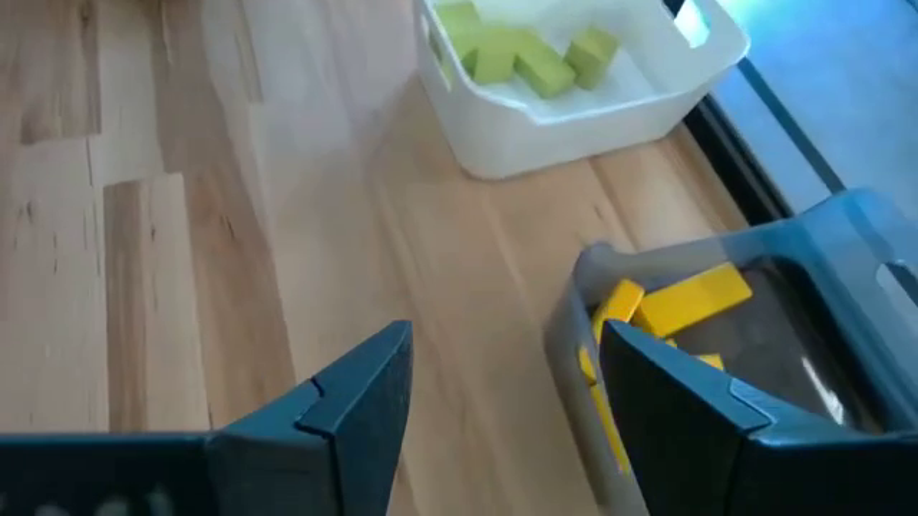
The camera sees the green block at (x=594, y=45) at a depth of 35.1 centimeters.
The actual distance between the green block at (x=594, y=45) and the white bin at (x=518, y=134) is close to 13.1 centimeters.
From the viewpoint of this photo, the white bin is 27.8 centimeters away.
